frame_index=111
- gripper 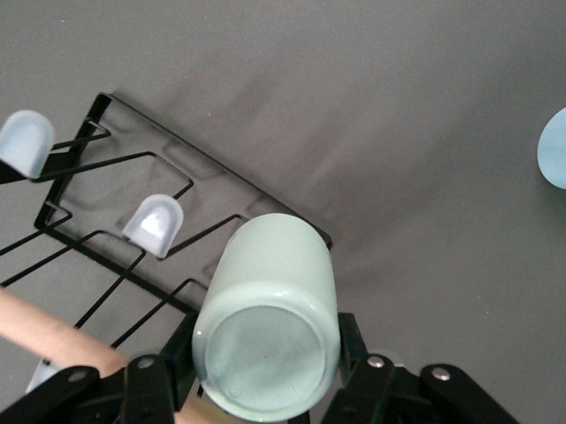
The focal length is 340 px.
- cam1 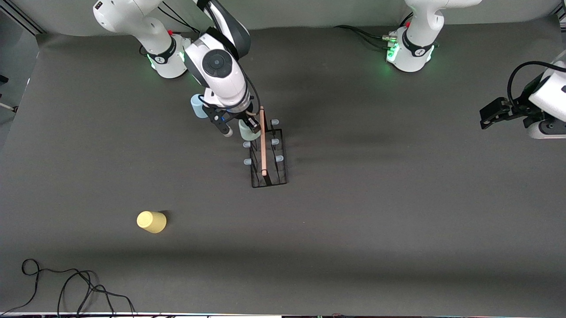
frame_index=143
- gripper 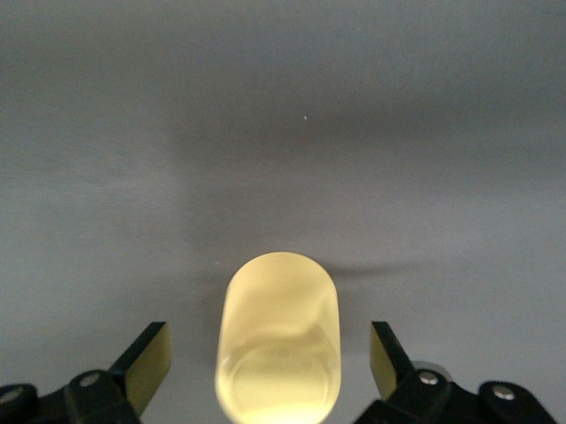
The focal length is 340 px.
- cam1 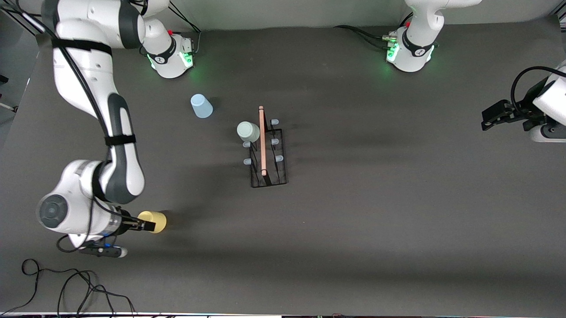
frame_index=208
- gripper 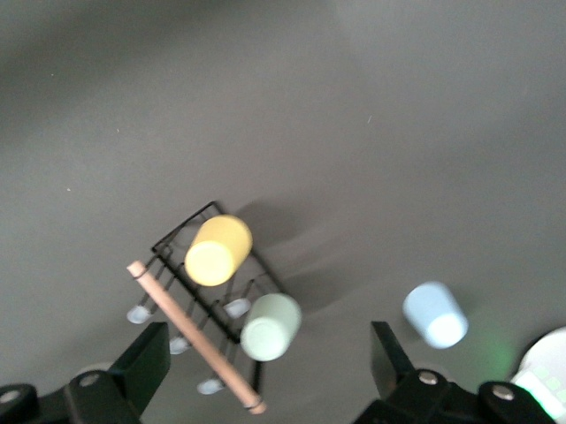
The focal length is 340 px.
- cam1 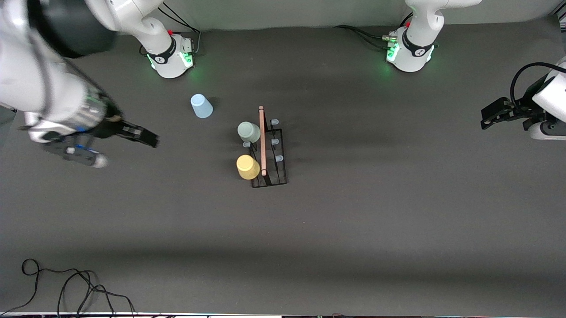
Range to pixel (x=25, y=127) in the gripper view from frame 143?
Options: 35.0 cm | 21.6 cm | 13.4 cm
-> 21.6 cm
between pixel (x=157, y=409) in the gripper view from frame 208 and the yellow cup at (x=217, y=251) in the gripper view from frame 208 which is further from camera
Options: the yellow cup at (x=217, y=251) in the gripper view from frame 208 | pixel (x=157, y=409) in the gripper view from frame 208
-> pixel (x=157, y=409) in the gripper view from frame 208
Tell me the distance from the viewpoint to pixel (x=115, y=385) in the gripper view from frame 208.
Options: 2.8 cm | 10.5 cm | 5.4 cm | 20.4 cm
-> 10.5 cm
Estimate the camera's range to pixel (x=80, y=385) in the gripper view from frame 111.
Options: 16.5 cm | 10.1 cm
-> 10.1 cm
